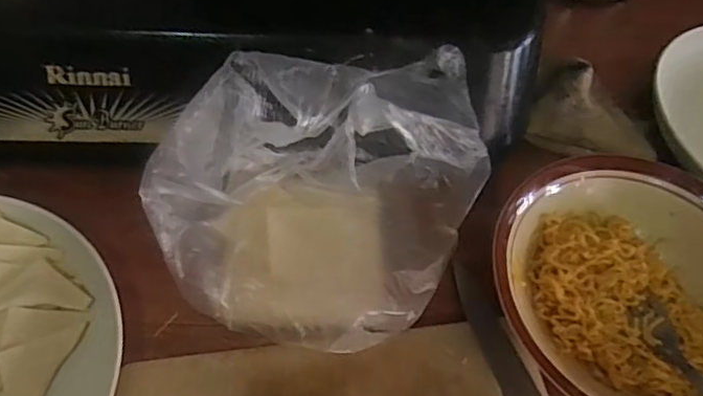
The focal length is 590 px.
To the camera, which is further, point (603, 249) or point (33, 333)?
point (603, 249)

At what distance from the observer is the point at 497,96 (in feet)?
1.340

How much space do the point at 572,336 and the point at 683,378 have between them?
0.059 m

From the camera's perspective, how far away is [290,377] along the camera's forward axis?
1.113 feet

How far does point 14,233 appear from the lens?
353 mm

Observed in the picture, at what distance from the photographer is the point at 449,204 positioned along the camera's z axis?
1.229ft

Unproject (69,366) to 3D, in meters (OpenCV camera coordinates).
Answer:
(-0.161, 0.096, 0.329)

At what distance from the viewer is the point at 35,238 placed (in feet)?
1.173

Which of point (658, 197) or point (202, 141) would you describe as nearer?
point (202, 141)

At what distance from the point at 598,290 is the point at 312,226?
0.181 m

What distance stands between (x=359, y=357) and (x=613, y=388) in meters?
0.144

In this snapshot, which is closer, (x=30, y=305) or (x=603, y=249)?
(x=30, y=305)

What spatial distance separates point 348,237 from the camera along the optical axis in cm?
37.6

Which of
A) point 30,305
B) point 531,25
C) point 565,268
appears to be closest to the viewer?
point 30,305

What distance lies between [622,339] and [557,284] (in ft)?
0.162

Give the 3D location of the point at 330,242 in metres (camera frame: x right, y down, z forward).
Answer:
(-0.014, 0.028, 0.372)

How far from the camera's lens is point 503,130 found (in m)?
0.416

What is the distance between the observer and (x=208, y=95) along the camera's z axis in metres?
0.307

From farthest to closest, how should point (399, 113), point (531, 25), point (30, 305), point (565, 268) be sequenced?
point (531, 25) > point (565, 268) > point (30, 305) > point (399, 113)

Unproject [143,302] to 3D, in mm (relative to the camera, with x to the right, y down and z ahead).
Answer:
(-130, 65, 360)

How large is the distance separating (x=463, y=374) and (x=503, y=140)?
16.4 centimetres

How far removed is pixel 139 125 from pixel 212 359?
0.154m

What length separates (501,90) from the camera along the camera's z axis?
1.335ft
